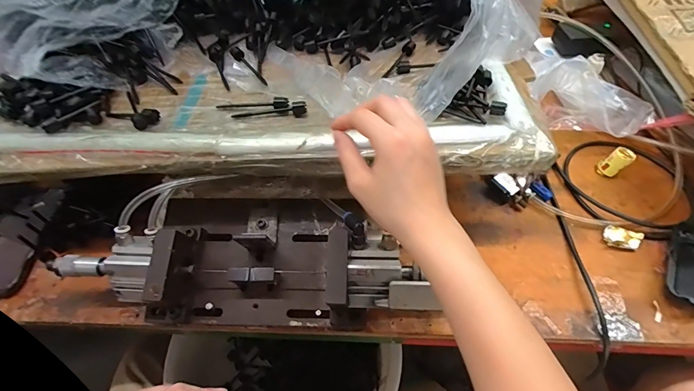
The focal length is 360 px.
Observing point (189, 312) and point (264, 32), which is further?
point (264, 32)

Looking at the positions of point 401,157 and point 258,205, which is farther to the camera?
point 258,205

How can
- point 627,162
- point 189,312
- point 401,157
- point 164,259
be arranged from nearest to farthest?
point 401,157, point 164,259, point 189,312, point 627,162

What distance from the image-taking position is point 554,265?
0.446 metres

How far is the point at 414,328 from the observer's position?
40.9 cm

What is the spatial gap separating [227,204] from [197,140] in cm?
10.5

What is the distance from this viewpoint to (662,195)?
0.496 meters

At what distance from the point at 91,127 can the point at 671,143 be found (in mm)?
772

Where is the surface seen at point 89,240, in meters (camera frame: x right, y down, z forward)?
(-0.344, 0.059, 0.486)

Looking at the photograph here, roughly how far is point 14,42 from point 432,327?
1.934 ft

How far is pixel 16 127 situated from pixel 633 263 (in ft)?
2.423

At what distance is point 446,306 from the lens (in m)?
0.258

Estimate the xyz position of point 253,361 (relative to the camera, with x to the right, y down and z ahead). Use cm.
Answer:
(-16.8, 30.0, 66.0)

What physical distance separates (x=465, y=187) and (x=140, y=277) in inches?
16.49

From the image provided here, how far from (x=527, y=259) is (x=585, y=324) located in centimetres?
8.9

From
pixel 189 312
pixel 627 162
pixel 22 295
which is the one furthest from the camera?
pixel 627 162

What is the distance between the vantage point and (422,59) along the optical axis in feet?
1.606

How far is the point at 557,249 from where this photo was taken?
45.7 centimetres

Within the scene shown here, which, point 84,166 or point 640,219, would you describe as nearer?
point 84,166

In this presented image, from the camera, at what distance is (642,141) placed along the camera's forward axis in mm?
563

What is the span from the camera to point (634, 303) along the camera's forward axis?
1.366 ft

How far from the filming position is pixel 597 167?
530mm

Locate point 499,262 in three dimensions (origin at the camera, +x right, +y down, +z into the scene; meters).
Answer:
(0.189, 0.083, 0.450)
